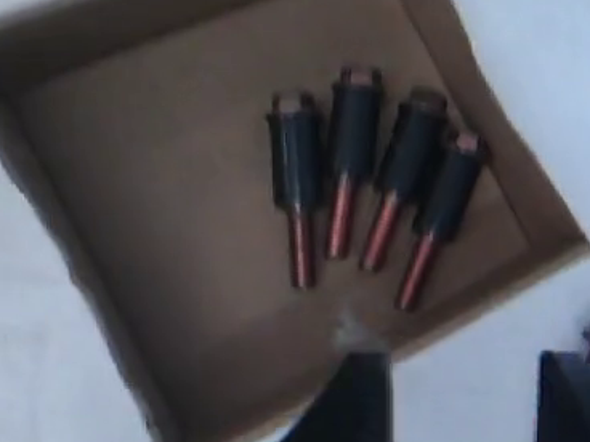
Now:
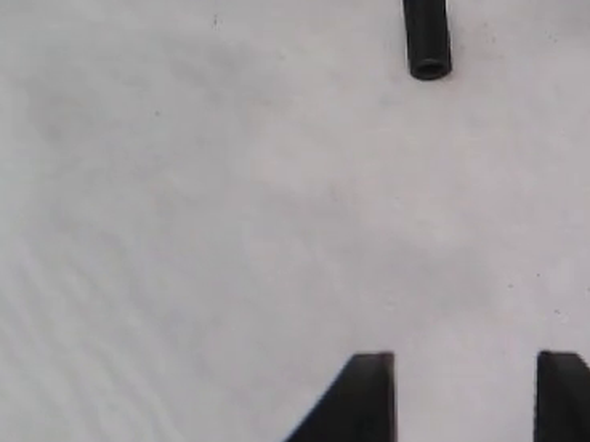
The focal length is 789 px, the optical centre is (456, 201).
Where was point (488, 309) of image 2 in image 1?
out of view
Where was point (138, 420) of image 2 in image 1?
out of view
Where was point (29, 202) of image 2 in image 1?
out of view
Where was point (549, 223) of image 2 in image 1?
out of view
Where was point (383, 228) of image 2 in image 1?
out of view
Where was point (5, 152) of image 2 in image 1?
out of view
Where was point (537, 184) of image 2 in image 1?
out of view
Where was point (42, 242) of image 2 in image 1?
out of view
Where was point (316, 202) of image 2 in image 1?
out of view
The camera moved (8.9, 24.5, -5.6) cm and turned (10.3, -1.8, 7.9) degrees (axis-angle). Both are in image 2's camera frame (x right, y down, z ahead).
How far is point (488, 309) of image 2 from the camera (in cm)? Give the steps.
Match in image 1: out of view, so can't triangulate
Depth ≈ 29.3 cm
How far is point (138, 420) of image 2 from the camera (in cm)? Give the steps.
Match in image 1: out of view, so can't triangulate
Depth ≈ 25.7 cm
